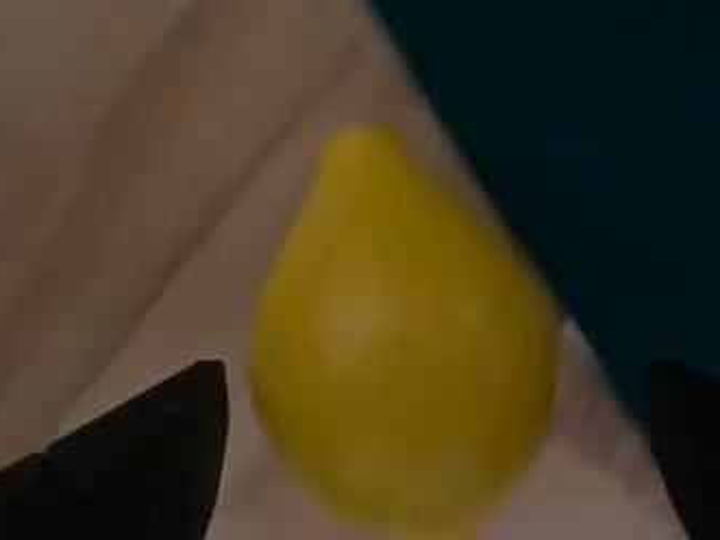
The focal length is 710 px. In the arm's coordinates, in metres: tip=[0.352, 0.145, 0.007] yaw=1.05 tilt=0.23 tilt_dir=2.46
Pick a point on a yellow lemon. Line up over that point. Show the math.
Yellow lemon: at (401, 362)
Spot straight below the gripper: (442, 400)
Offset right in the image ≈ -0.007 m
Offset up in the image ≈ 0.008 m
Image right, in the arm's axes = (cos(yaw), sin(yaw)) = (cos(1.05), sin(1.05)) = (0.498, 0.867)
Image up, in the arm's axes = (-sin(yaw), cos(yaw)) = (-0.867, 0.498)
Move = offset right * image right + offset up * image up = -0.007 * (0.498, 0.867) + 0.008 * (-0.867, 0.498) = (-0.010, -0.002) m
Goal = tip + move = (0.352, 0.145) + (-0.010, -0.002) = (0.342, 0.143) m
Distance to move = sqrt((-0.010)^2 + (-0.002)^2) = 0.010 m
Lined up before the move (within 0.02 m)? 0.010 < 0.02, so yes
